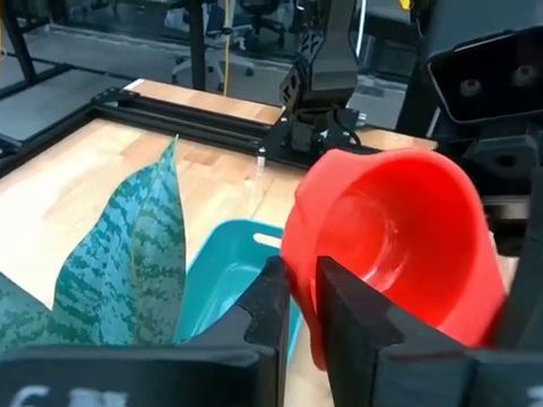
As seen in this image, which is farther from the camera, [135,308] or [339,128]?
[339,128]

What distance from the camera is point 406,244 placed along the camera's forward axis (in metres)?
0.138

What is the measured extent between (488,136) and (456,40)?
0.048 metres

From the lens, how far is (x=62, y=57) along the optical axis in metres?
2.663

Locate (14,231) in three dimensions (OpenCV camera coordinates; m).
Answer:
(-0.296, 0.032, 0.412)

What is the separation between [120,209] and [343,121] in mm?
435

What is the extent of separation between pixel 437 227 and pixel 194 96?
1.891 ft

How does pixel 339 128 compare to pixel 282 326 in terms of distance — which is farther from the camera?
pixel 339 128

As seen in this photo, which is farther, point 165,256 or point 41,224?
point 41,224

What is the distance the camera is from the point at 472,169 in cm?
17.4

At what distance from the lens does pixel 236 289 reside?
0.365m

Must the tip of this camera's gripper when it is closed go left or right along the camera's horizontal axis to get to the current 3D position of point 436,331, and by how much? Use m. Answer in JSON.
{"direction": "right", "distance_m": 0.020}

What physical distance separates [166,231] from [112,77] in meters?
2.663

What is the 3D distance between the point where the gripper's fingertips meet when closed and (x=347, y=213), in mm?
32

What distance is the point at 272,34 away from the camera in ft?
9.352

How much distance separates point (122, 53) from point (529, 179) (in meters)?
3.096

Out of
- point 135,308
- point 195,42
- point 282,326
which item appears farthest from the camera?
point 195,42

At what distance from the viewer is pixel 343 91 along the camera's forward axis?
45.2 centimetres

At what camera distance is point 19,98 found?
2.164 m

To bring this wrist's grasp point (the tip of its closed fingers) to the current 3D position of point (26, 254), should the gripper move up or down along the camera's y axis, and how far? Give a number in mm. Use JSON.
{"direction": "down", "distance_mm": 36}

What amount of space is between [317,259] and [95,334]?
95 mm

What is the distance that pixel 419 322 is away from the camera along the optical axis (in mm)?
67

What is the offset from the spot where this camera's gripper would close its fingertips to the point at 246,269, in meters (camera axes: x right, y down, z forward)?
(-0.035, 0.049, 0.273)

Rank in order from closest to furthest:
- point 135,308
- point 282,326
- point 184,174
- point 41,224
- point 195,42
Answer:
point 282,326 → point 135,308 → point 41,224 → point 184,174 → point 195,42

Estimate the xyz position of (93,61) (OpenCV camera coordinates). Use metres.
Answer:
(-1.290, -1.028, 2.621)

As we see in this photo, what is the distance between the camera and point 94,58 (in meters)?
2.677

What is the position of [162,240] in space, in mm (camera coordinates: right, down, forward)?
(-46, 15, 153)
